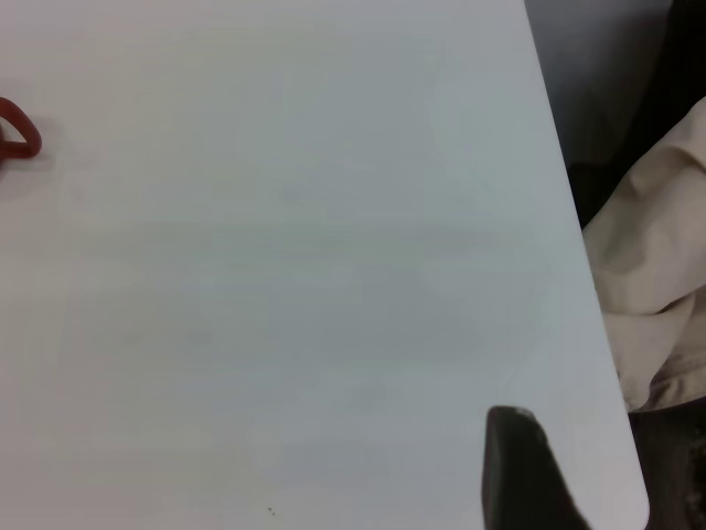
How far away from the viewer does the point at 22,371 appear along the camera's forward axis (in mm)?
479

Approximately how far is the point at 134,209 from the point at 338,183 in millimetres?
169

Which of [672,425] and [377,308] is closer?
[377,308]

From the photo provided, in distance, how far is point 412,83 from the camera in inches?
24.86

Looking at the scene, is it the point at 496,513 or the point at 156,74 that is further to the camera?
the point at 156,74

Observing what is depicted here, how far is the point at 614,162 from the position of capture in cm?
117.7

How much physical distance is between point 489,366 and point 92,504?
0.949 feet

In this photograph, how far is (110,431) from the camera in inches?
18.22

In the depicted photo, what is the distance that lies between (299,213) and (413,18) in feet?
0.85

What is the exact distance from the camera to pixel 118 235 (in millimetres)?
536

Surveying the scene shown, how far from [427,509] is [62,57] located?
0.50m

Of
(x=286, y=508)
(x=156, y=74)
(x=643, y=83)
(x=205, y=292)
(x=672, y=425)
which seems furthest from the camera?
(x=672, y=425)

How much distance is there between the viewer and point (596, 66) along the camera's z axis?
1091 mm

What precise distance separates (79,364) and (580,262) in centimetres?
39.4

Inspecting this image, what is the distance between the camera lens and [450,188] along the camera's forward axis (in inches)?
22.69

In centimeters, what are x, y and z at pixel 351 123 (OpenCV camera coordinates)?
(0.4, -13.3, 60.5)

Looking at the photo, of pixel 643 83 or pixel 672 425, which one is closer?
pixel 643 83

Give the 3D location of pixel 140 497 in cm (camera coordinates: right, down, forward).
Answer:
(-13.5, 14.9, 44.3)

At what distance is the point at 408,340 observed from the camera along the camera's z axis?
50.7 centimetres

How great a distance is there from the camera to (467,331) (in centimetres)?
51.3

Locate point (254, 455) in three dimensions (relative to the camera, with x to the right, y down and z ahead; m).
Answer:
(-0.063, 0.126, 0.460)

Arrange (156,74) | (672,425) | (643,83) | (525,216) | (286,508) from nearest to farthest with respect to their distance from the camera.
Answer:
(286,508), (525,216), (156,74), (643,83), (672,425)

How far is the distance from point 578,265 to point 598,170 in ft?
2.09
